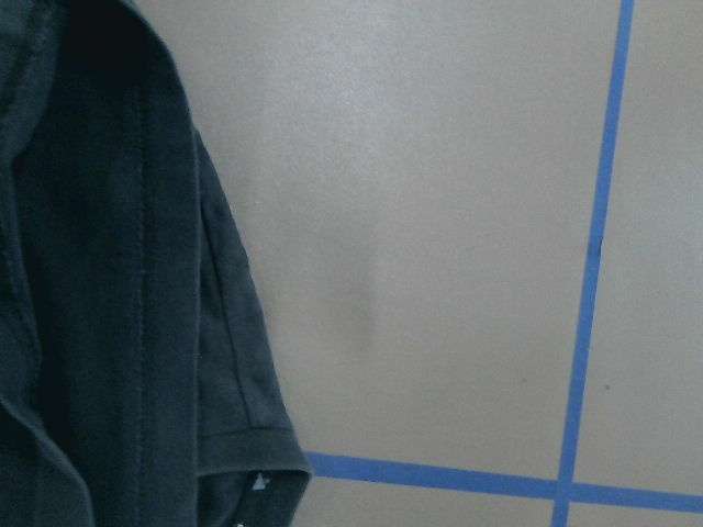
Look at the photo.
Query: What's the camera's distance to the surface at (388,182)? Use a full sentence.
Result: The surface at (388,182) has a depth from the camera of 24.2 cm.
Query: I want to know how far the surface at (570,66) is from the camera. Use a full sentence.
Result: From the lens, the surface at (570,66) is about 28.8 cm away.
Query: Depth estimate for the surface at (560,470), please. Use a full sentence.
Result: The surface at (560,470) has a depth from the camera of 26.5 cm.
Query: Measure how far the surface at (88,313) and the surface at (570,66) are from each other. Use a full sentence.
Result: The distance separating the surface at (88,313) and the surface at (570,66) is roughly 27.6 cm.
Query: Along the viewing direction, how far away is the surface at (523,484)? Use a full sentence.
Result: The estimated depth of the surface at (523,484) from the camera is 25.7 cm.
Query: The surface at (88,313) — depth? Use a full sentence.
Result: The surface at (88,313) has a depth from the camera of 18.5 cm.
